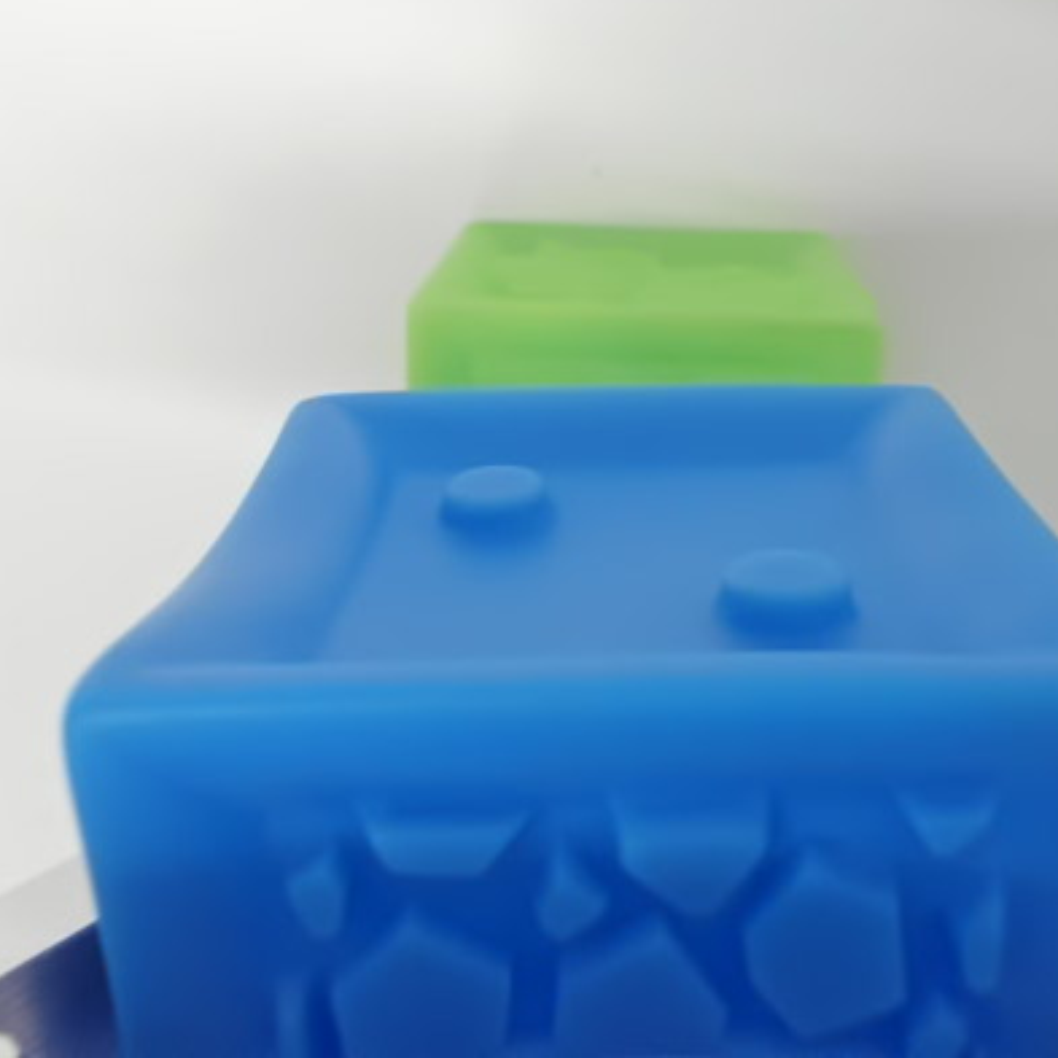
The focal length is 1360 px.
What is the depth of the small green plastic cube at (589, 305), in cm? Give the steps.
True size ≈ 5.5 cm
Edge pixels: (413, 305), (873, 305)
Apparent size = 873 - 413 = 460 px
Distance from the camera = focal length × true size / apparent size = 1360 × 5.5 / 460 = 16.3 cm
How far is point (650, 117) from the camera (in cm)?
19.8
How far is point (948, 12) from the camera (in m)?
0.193
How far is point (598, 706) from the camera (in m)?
0.069
